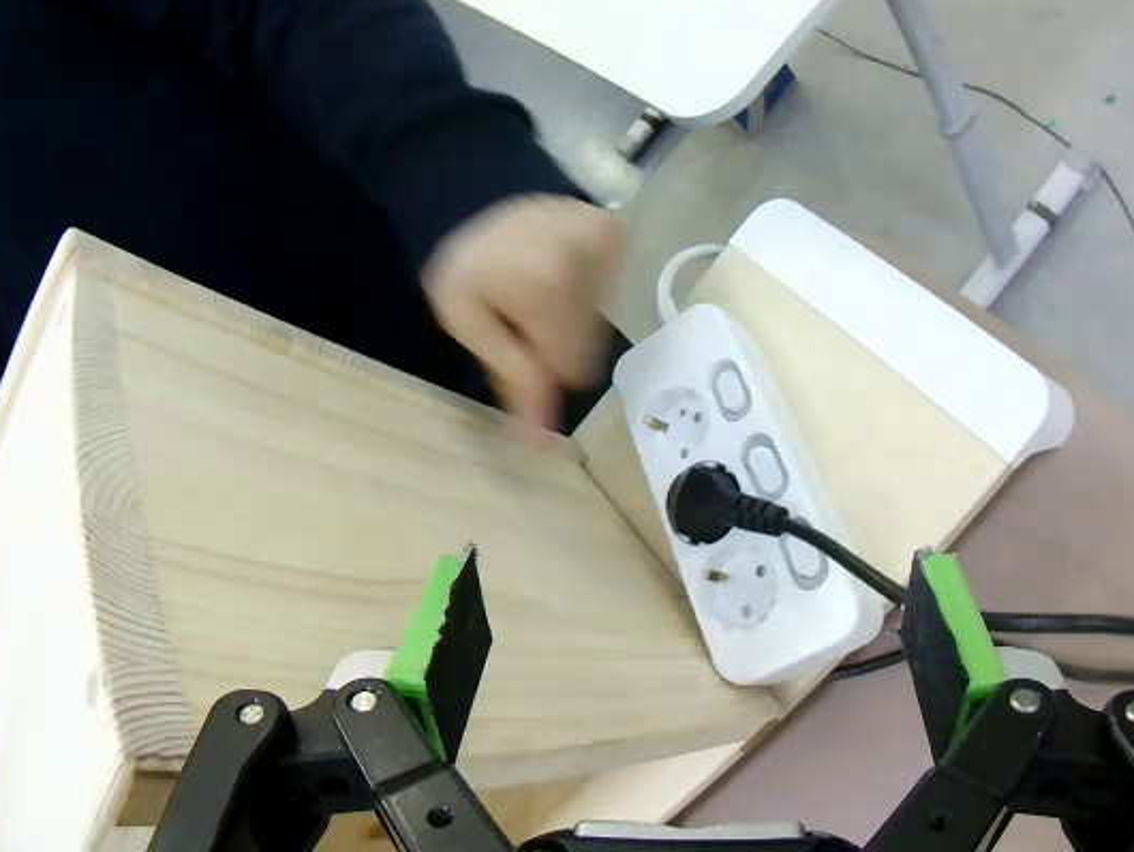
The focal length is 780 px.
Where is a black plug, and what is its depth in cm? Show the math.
Pixel: (707, 504)
Endpoints: (722, 465), (731, 529)
Size in the image = sqrt((731 - 722)**2 + (529 - 465)**2) = 65 px
True size ~ 2.8 cm
Distance = focal length * true size / size in the image = 780 * 2.8 / 65 = 33.6 cm
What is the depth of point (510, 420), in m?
0.41
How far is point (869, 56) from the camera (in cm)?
166.7
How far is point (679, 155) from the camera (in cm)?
188.0
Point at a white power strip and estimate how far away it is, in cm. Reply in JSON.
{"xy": [782, 615], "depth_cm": 30.3}
